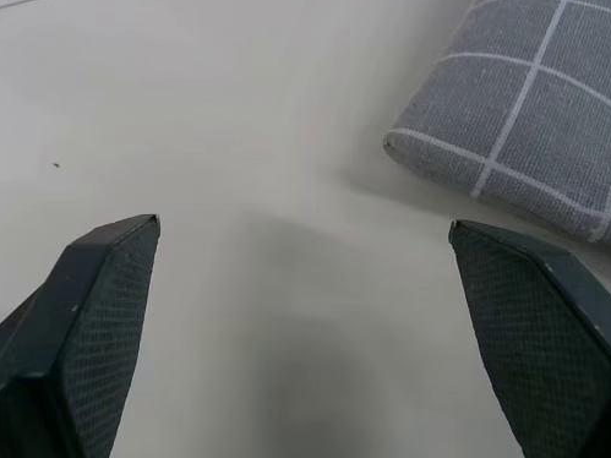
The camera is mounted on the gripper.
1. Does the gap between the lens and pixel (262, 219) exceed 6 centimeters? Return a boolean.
true
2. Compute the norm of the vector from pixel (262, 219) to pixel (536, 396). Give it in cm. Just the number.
8.6
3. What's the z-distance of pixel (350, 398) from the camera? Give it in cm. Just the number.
10.5
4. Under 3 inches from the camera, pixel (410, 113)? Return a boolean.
false
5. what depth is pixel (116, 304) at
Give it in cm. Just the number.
7.3
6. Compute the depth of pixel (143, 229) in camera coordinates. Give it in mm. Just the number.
87
